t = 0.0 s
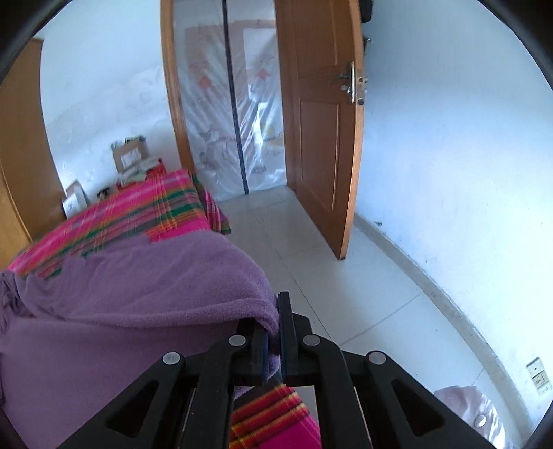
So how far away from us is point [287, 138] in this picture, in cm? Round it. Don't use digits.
one hundred fifty-eight centimetres

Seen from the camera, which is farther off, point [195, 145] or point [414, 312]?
point [195, 145]

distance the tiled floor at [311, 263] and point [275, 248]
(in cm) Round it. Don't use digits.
twenty-four centimetres

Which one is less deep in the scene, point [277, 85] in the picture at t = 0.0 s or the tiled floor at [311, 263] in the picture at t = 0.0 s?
the tiled floor at [311, 263] in the picture at t = 0.0 s

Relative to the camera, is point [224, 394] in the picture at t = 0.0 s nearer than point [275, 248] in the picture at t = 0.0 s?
yes

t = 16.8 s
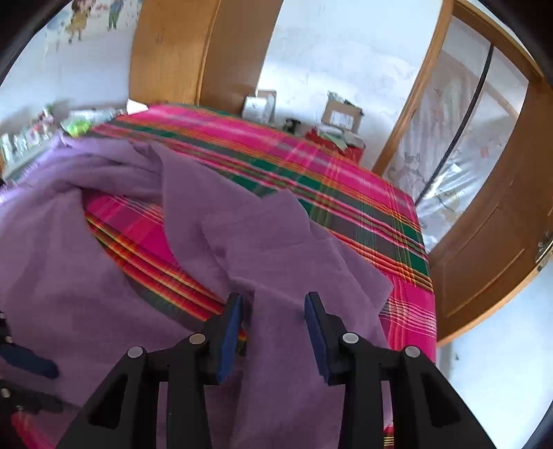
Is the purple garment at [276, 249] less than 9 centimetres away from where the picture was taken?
no

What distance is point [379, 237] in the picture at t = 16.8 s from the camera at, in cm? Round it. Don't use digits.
twenty-eight centimetres

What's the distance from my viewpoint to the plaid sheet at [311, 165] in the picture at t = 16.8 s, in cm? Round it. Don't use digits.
thirty-eight centimetres

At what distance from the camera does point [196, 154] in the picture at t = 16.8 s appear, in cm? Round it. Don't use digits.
thirty-two centimetres

